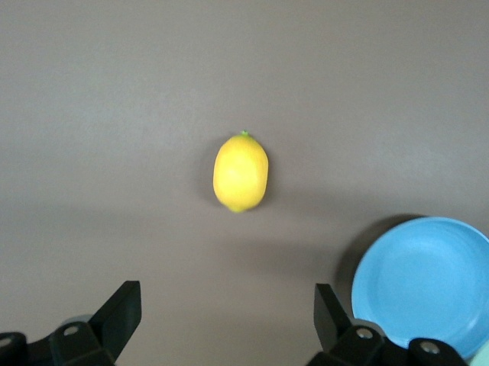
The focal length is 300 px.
Getting the fingertips onto the lemon requires moving 0.00 metres right, 0.08 metres up and 0.16 metres forward.
Moving straight along its axis, the tool tip reaches the level of the plate at <422, 278> after 0.21 metres.
The horizontal offset in the image from the tool tip to the plate at <422, 278> is 0.24 metres right.
